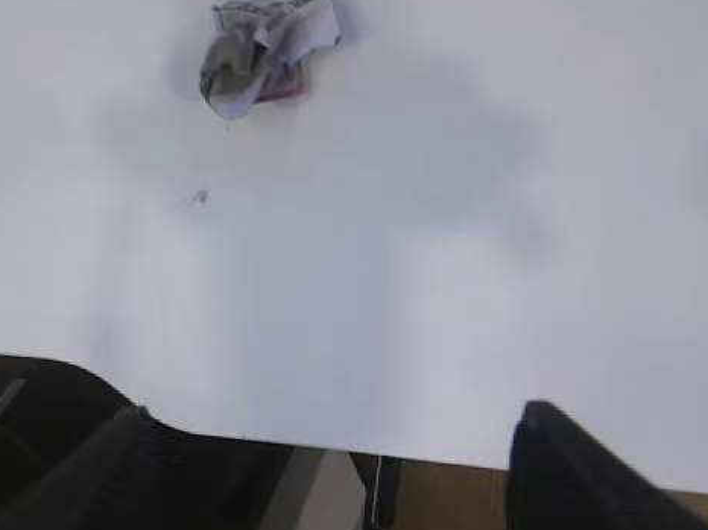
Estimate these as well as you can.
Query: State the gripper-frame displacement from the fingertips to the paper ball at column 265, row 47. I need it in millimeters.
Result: left: 19mm, up: 36mm, forward: 172mm
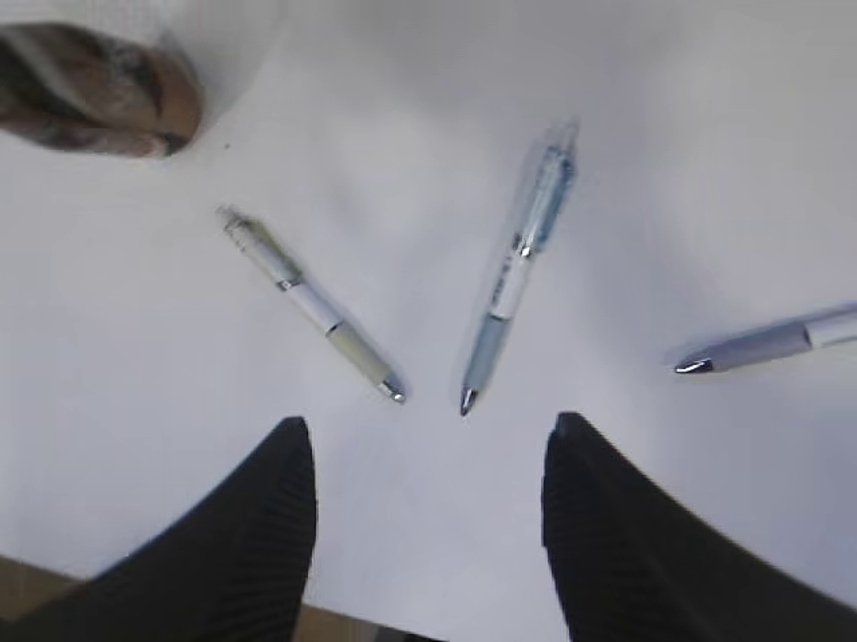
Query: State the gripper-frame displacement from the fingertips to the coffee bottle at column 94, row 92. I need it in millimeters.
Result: left: 145mm, up: 33mm, forward: 215mm
